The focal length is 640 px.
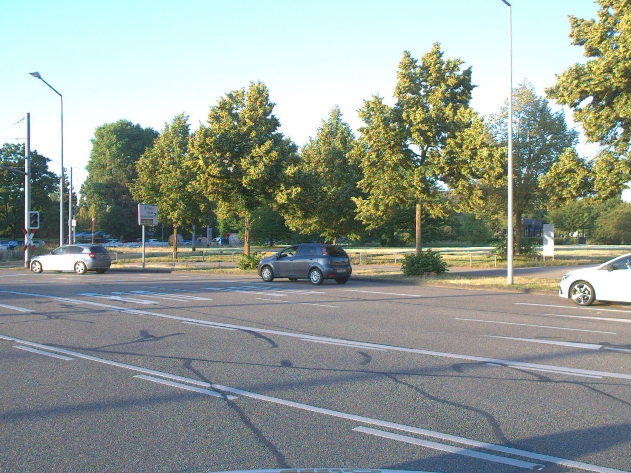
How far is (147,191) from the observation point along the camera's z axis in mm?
44277

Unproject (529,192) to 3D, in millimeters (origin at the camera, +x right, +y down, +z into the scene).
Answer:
(11123, -2205, 33529)

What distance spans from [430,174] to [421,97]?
3456 mm

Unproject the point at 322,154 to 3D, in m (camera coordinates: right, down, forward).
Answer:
(0.39, -4.91, 39.95)

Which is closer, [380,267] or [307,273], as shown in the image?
[307,273]

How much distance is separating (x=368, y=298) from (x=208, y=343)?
8766mm

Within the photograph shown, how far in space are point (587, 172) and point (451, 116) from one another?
6.40m

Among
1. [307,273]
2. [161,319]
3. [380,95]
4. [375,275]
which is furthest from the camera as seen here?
[375,275]

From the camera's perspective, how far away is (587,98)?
2128 cm

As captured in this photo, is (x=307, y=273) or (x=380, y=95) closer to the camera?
(x=307, y=273)

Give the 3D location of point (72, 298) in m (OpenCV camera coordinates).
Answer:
(-6.48, 1.57, 16.80)

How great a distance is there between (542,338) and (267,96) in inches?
986

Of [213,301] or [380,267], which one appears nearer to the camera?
[213,301]

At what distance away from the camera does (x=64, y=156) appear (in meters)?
36.6

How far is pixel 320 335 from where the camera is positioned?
34.2 feet

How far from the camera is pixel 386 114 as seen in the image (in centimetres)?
2516

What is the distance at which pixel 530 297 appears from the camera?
1882 cm

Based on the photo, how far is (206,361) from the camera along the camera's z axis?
7988 mm

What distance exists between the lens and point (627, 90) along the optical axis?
66.4 ft

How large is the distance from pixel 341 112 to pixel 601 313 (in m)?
27.8

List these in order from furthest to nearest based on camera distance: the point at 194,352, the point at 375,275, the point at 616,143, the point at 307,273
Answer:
the point at 375,275
the point at 307,273
the point at 616,143
the point at 194,352

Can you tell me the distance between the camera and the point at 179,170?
140 feet

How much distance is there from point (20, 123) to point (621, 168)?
31888 mm
